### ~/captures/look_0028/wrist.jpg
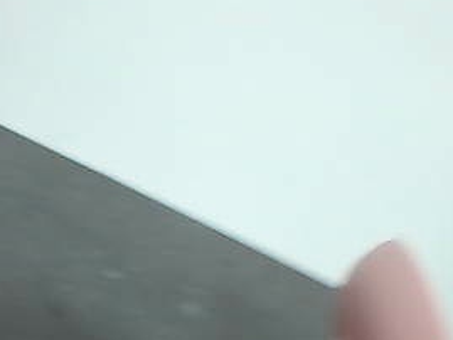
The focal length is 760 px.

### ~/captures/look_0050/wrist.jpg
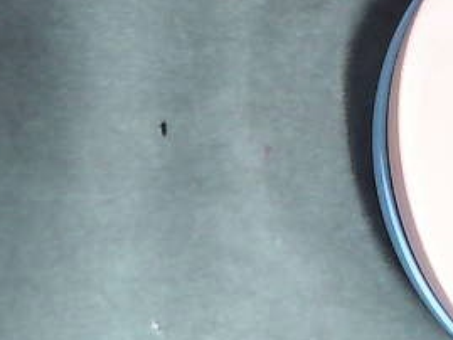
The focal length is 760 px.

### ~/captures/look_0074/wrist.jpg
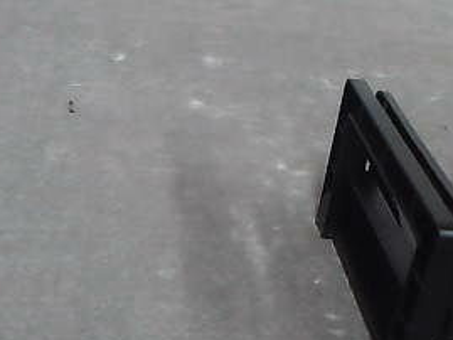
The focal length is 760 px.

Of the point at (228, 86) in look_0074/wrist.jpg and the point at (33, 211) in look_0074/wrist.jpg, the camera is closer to the point at (33, 211) in look_0074/wrist.jpg.
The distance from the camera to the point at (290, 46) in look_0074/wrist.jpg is 0.59 m.
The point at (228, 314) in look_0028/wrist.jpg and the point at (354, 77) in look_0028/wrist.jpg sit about 0.25 m from each other.
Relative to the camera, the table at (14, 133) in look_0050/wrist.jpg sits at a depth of 0.26 m.
